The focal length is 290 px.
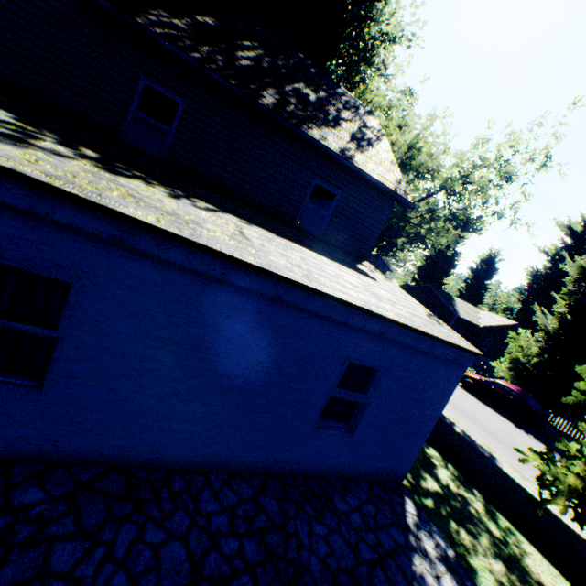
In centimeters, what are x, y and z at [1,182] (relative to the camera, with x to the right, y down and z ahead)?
(-285, -108, 287)

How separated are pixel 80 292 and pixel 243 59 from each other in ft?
28.4

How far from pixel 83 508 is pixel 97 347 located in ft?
6.33

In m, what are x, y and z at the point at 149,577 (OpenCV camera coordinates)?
(-1.56, 3.10, 3.19)

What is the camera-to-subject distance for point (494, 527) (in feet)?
21.8

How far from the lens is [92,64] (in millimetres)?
6574

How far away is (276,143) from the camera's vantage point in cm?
838

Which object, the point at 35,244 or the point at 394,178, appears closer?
the point at 35,244

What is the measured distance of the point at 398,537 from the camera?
17.0ft

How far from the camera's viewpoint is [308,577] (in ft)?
12.8

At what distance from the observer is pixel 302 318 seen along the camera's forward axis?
4566 mm

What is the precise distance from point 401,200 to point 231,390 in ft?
27.7

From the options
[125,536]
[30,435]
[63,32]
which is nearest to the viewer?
[125,536]

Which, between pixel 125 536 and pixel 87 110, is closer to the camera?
pixel 125 536

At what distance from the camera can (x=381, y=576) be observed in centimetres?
435

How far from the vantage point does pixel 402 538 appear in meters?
5.20

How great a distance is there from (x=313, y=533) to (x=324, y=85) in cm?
1446

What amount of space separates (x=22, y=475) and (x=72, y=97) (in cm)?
750

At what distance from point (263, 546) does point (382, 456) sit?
3.22 meters

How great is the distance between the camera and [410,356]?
18.6ft

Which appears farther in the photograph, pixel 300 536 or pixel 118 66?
pixel 118 66

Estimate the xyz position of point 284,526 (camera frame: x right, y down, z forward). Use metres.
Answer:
(-0.13, 3.54, 4.45)

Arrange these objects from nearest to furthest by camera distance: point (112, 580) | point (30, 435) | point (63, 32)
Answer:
1. point (112, 580)
2. point (30, 435)
3. point (63, 32)
